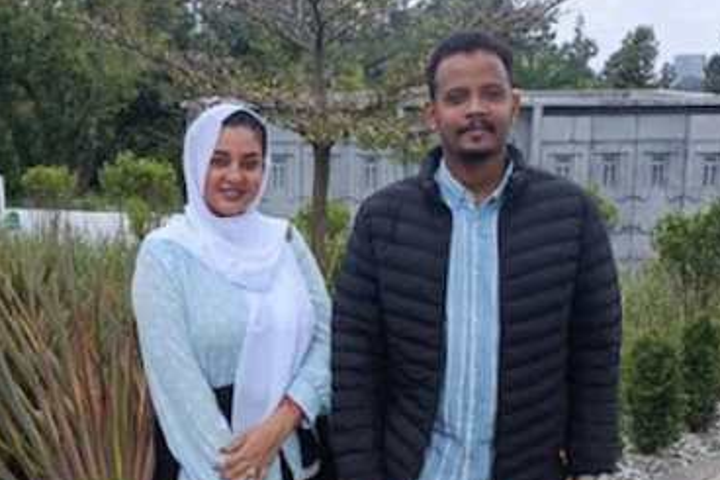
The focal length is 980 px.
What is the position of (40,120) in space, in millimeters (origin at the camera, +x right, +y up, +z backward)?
(-6711, 2507, -20250)

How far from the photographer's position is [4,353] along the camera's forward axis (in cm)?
321

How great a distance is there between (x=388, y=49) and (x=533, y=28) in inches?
30.9

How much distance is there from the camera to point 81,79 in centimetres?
2037

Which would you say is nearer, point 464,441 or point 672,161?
point 464,441

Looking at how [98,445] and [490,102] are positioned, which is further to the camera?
[98,445]

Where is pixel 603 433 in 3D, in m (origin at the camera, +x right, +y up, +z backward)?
(0.53, -0.43, -2.19)

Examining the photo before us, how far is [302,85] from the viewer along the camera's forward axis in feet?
17.1

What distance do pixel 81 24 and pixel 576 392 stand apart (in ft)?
13.8

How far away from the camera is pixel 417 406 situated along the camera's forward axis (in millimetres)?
2110

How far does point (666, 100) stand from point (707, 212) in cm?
780

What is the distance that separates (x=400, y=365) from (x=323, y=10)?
3364mm

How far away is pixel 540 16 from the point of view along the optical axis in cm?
514

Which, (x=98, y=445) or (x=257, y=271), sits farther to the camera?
(x=98, y=445)

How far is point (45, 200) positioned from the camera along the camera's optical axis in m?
9.79

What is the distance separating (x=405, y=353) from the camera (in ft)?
6.90

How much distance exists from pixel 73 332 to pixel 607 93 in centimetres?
1337

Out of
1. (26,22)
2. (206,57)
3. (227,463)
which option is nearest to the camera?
(227,463)

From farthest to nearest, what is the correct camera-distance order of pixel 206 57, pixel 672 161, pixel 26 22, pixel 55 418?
pixel 26 22 → pixel 672 161 → pixel 206 57 → pixel 55 418

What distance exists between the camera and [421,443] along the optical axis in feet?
6.94

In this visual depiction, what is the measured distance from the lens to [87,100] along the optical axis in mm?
20637

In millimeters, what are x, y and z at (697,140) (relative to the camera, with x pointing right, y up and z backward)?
(4898, 1445, -14682)

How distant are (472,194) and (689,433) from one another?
15.3ft
